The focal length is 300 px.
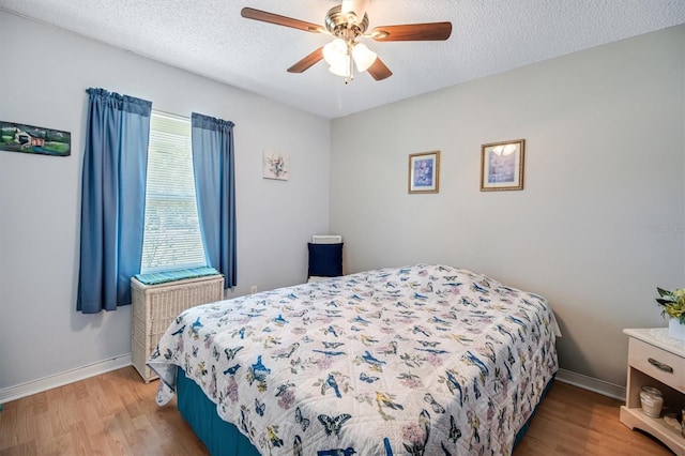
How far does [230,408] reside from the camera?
4.26 ft

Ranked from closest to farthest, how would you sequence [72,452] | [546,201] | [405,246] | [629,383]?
1. [72,452]
2. [629,383]
3. [546,201]
4. [405,246]

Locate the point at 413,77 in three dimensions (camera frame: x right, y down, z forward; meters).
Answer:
(0.64, -1.36, 2.69)

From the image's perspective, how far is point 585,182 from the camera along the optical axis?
222 cm

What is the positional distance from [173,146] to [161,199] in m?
0.50

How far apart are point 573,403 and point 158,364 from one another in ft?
9.07

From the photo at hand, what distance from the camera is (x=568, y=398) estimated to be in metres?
2.14

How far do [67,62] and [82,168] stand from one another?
75cm

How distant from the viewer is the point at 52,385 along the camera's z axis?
2129mm

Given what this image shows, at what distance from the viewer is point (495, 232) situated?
2646 millimetres

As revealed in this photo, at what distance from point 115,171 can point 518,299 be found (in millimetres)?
3185

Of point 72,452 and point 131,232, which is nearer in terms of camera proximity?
point 72,452

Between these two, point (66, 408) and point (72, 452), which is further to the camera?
point (66, 408)

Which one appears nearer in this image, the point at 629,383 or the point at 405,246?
the point at 629,383

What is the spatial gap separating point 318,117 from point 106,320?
3063 mm

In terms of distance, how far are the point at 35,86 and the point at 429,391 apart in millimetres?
2996

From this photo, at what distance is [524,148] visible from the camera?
2.47m

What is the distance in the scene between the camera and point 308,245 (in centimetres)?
377

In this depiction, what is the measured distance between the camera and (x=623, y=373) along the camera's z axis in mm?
2115

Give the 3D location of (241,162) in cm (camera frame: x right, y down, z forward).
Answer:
(-106, -69, 311)

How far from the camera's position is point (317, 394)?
107 cm

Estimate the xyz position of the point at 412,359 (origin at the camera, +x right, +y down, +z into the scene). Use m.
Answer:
(0.31, 0.58, 1.32)

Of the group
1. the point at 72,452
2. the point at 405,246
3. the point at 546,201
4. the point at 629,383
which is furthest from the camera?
the point at 405,246
